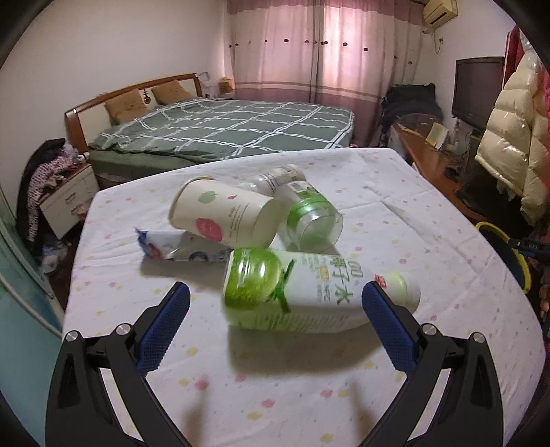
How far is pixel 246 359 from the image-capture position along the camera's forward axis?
0.14 metres

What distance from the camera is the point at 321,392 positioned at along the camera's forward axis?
114 millimetres

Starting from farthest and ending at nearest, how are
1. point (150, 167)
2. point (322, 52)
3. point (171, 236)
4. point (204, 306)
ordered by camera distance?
point (322, 52) → point (150, 167) → point (171, 236) → point (204, 306)

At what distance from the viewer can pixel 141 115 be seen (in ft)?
5.24

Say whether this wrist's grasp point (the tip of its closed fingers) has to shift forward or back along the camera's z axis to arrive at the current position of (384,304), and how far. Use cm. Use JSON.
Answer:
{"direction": "back", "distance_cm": 4.8}

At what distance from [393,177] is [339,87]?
276.4cm

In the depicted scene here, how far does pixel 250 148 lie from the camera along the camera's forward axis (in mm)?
912

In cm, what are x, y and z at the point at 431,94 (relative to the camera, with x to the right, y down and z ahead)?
(193.6, -162.4, 163.7)

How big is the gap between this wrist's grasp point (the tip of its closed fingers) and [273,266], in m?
0.01

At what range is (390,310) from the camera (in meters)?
0.08

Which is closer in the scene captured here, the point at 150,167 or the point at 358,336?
the point at 358,336

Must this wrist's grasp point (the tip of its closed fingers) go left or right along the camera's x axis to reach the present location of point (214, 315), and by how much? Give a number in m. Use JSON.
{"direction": "left", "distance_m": 0.049}

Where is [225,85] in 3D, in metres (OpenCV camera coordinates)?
(-0.781, -2.332, 2.849)

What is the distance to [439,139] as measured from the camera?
118.5cm

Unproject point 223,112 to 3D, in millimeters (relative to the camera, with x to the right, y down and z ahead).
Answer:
(-452, -1042, 1692)

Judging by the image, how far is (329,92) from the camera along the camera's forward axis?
2411mm

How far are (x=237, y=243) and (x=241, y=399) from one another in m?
0.12

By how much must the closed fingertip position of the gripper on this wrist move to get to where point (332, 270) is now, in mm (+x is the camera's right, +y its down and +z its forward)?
(39, -7, 3)

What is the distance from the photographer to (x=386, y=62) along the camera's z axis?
1.84 metres

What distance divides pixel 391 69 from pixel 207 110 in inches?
95.06

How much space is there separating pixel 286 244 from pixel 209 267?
0.08 metres

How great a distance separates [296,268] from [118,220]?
257 mm

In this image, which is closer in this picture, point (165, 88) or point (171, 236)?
point (171, 236)

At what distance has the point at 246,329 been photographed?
0.507 feet

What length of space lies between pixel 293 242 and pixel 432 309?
165 millimetres

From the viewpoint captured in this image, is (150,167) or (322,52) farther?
(322,52)

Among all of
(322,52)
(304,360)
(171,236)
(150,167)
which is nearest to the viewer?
(304,360)
